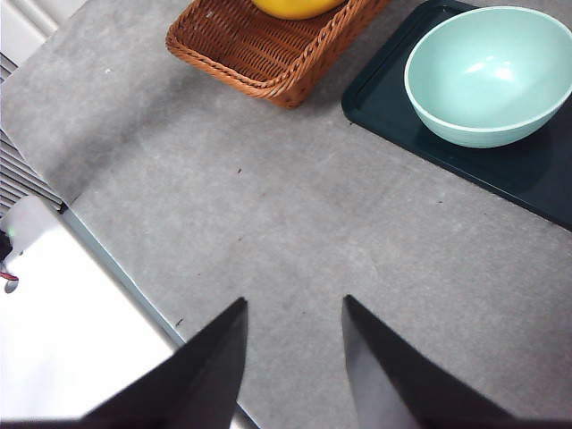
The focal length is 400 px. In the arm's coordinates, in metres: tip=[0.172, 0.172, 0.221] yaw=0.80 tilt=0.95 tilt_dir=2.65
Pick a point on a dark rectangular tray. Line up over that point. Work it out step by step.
Dark rectangular tray: pixel (529, 172)
Going straight down, the gripper lands at: (394, 387)
Offset right in the image ≈ 0.122 m
Offset up in the image ≈ 0.150 m
Image right, in the arm's axes = (cos(yaw), sin(yaw)) = (cos(0.80), sin(0.80)) = (0.697, 0.717)
Image up, in the arm's axes = (-sin(yaw), cos(yaw)) = (-0.717, 0.697)
Move = offset right · image right + offset up · image up = 0.122 · (0.697, 0.717) + 0.150 · (-0.717, 0.697) = (-0.023, 0.192) m
Target = tip + move = (0.172, 0.172) + (-0.023, 0.192) = (0.149, 0.364) m
Distance to move = √((-0.023)² + 0.192²) = 0.193 m
Lined up already (within 0.02 m)? 0.193 ≥ 0.02, so no
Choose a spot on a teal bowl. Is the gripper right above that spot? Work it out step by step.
Teal bowl: pixel (487, 76)
Going straight down, the gripper lands at: (394, 387)
Offset right in the image ≈ 0.112 m
Offset up in the image ≈ 0.245 m
Image right, in the arm's axes = (cos(yaw), sin(yaw)) = (cos(0.80), sin(0.80)) = (0.697, 0.717)
Image up, in the arm's axes = (-sin(yaw), cos(yaw)) = (-0.717, 0.697)
Move = offset right · image right + offset up · image up = 0.112 · (0.697, 0.717) + 0.245 · (-0.717, 0.697) = (-0.098, 0.251) m
Target = tip + move = (0.172, 0.172) + (-0.098, 0.251) = (0.074, 0.423) m
Distance to move = √((-0.098)² + 0.251²) = 0.269 m
Lined up (within 0.02 m)? 0.269 ≥ 0.02, so no
